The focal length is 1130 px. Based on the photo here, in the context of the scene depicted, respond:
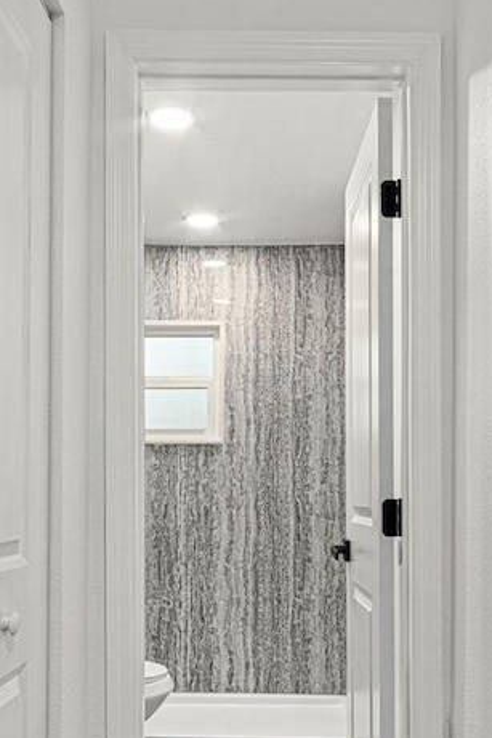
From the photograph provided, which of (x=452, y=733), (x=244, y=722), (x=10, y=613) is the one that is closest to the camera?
(x=10, y=613)

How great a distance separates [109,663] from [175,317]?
353cm

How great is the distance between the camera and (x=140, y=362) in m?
2.60

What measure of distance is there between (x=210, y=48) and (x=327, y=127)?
4.79ft

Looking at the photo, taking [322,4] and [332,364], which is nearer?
[322,4]

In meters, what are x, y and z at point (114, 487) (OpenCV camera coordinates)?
(-0.30, 0.27, 2.55)

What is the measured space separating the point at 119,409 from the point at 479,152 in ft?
3.14

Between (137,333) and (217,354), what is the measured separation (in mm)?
3198

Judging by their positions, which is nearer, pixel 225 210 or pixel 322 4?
pixel 322 4

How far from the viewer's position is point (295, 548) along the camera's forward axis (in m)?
5.64

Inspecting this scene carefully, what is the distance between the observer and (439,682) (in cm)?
249

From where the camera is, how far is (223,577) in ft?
18.5

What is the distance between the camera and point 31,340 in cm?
209

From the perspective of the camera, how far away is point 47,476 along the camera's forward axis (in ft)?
7.29

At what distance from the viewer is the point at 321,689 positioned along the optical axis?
5.56 meters

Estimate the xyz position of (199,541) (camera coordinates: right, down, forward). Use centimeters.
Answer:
(-24, 88, 568)

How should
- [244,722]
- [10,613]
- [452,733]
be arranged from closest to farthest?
[10,613], [452,733], [244,722]

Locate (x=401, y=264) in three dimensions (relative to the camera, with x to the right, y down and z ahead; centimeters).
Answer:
(37, -25, 274)

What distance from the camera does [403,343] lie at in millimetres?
2677

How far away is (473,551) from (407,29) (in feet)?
4.02

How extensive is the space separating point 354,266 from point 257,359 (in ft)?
7.78

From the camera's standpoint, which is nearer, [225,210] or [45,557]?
[45,557]

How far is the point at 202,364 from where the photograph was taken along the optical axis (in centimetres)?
583
